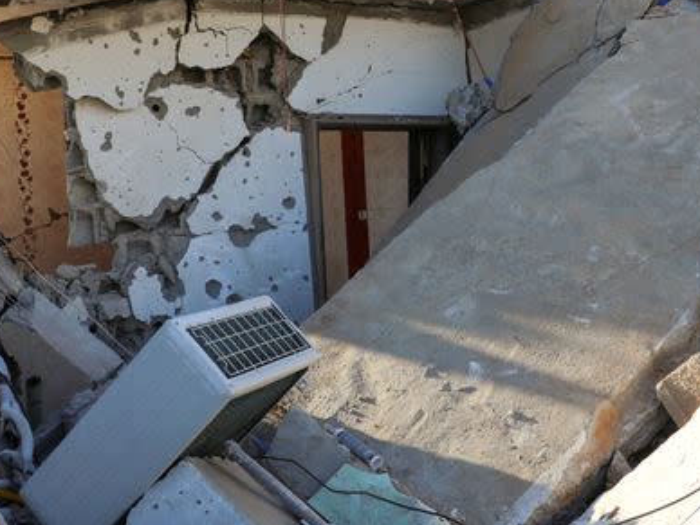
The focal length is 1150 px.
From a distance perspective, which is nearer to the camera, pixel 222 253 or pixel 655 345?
pixel 655 345

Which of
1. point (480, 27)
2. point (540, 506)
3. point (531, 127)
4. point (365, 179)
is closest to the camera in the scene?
point (540, 506)

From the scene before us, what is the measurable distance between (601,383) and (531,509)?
62 cm

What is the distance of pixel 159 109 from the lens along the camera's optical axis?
6766 millimetres

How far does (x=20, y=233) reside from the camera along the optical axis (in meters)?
8.99

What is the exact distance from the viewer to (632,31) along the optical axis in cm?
580

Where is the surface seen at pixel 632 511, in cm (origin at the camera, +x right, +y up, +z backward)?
(91, -81, -369)

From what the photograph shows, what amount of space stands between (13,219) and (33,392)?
179 inches

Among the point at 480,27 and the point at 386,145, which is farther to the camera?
the point at 386,145

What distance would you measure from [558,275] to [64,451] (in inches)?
86.5

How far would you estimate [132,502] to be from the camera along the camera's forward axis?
11.7 feet

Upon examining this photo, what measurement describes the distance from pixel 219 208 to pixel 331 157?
2840mm

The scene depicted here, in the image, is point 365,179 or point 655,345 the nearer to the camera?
point 655,345

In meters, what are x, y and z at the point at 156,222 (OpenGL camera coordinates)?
(-1.10, 0.23, -6.81)

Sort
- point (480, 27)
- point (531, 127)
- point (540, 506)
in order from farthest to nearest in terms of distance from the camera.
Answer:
1. point (480, 27)
2. point (531, 127)
3. point (540, 506)

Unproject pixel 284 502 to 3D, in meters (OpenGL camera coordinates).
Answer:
(-0.21, -0.77, -3.82)

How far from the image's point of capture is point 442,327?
4922 millimetres

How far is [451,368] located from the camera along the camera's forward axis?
4724 mm

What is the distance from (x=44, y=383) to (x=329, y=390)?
1.13 m

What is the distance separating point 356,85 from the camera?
7.32m

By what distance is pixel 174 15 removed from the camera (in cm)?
668

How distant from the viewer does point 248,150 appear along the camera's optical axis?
22.9 feet

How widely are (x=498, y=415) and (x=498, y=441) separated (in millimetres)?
132
